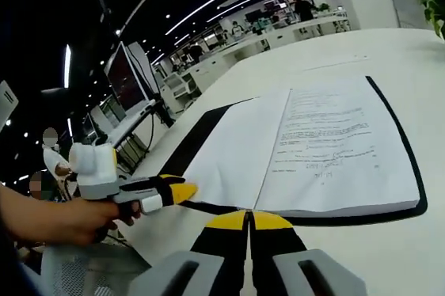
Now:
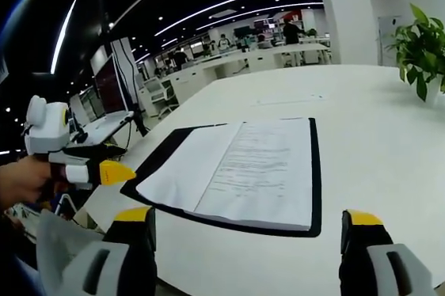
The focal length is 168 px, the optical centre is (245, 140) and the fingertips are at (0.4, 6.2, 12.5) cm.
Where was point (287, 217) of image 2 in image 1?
[392, 193]
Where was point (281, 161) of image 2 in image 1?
[358, 123]
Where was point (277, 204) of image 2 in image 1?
[376, 177]
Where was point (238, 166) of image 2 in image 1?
[305, 136]
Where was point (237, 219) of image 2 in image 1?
[325, 210]
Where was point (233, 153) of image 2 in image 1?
[293, 122]
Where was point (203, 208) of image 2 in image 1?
[270, 201]
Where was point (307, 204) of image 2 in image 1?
[410, 171]
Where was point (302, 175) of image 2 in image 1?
[390, 136]
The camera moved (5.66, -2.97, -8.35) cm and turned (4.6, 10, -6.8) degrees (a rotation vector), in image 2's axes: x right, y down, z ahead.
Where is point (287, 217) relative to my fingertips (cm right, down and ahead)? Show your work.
In image 1: (392, 193)
Lens distortion: too large to triangulate
Depth by eye ~ 20.7 cm
Right of the camera ~ 5.8 cm
Down from the camera ~ 10.5 cm
Offset = (right, down, depth) - fingertips = (5.8, 10.5, 20.7) - (0.4, 6.2, 12.5) = (5.4, 4.3, 8.2) cm
Between the fingers? no
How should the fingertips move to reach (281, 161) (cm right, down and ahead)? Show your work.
In image 1: (358, 123)
Lens distortion: too large to triangulate
Depth by eye ~ 30.5 cm
Right of the camera ~ 6.7 cm
Down from the camera ~ 4.0 cm
Offset = (right, down, depth) - fingertips = (6.7, 4.0, 30.5) - (0.4, 6.2, 12.5) = (6.3, -2.2, 18.0) cm
Between the fingers? no
